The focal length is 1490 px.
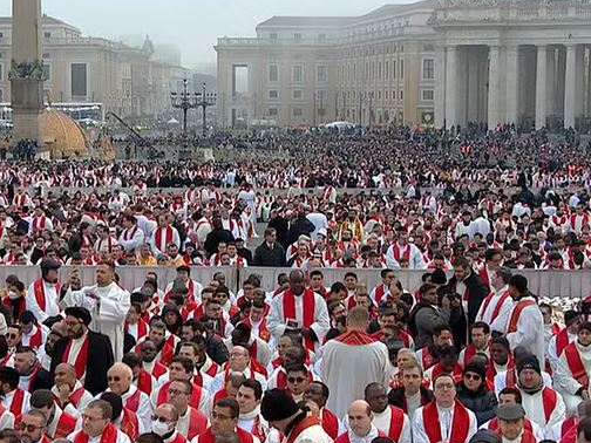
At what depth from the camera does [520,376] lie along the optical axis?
1045 cm

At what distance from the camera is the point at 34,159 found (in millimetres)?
49510

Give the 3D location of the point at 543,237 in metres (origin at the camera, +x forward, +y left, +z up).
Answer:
(22.71, -3.76, -0.24)

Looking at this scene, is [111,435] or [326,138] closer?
[111,435]

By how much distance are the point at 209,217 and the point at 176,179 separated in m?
13.7

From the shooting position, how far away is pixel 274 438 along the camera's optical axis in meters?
8.84

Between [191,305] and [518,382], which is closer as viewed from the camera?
[518,382]

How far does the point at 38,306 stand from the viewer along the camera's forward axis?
15084 mm

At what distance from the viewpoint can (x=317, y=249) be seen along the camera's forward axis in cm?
2076

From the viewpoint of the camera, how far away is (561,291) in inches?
739

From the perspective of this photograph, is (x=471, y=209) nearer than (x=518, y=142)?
Yes

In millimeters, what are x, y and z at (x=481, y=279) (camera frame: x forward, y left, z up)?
(16200, -2012, -629)

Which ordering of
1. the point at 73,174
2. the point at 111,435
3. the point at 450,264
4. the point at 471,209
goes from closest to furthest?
the point at 111,435 < the point at 450,264 < the point at 471,209 < the point at 73,174

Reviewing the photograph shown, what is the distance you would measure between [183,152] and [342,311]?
4564 centimetres

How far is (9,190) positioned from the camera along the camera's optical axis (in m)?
34.0

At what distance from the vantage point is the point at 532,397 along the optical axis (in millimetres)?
10349

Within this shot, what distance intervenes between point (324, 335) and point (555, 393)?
12.8 ft

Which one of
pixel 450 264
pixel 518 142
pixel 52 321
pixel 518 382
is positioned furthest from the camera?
pixel 518 142

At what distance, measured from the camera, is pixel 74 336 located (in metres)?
11.8

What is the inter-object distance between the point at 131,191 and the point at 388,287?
20.0 m

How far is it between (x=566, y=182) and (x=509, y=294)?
2659 centimetres

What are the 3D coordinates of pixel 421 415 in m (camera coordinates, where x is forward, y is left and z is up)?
(9.75, -0.82, -1.27)

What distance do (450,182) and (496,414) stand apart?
29.1 metres
